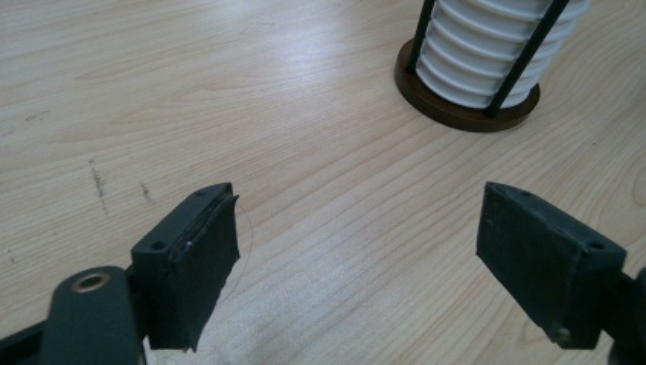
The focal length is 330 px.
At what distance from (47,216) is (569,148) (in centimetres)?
31.8

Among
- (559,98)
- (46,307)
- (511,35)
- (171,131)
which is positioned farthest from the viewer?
(559,98)

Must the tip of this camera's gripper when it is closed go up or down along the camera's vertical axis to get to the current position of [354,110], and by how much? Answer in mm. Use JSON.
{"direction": "up", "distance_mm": 58}

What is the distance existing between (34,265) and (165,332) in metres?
0.135

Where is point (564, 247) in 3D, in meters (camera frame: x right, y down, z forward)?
(0.050, 0.013, 0.067)

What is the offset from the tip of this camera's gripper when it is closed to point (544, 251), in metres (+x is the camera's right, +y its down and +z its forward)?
(0.039, 0.008, -0.041)

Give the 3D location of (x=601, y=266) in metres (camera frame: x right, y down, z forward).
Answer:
(0.054, 0.016, 0.063)

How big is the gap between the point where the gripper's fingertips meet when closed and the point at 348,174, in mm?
86

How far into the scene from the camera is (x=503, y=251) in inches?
3.42

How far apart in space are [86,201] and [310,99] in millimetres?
148

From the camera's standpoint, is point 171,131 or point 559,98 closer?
point 171,131

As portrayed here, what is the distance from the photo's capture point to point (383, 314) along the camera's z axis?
15.3 cm

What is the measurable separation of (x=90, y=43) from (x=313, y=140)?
19.6 cm

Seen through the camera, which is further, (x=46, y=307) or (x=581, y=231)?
(x=46, y=307)

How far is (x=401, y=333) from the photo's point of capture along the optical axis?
149mm

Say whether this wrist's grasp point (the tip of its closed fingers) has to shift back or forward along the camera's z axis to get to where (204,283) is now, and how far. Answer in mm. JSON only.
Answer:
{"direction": "back", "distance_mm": 36}

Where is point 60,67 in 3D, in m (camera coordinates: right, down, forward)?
(-0.189, -0.083, 0.235)

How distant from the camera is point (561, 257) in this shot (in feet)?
0.223

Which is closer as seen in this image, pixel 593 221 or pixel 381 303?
pixel 381 303

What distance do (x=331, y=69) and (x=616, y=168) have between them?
207 millimetres

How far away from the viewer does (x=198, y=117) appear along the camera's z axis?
0.710 ft

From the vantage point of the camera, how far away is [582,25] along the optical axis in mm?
324

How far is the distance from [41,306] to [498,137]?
0.272 m

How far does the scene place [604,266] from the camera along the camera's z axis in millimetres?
63

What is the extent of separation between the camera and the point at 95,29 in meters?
0.264

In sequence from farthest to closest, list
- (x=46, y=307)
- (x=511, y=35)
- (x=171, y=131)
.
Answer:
(x=171, y=131) > (x=511, y=35) > (x=46, y=307)

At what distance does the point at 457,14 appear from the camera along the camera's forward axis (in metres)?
0.189
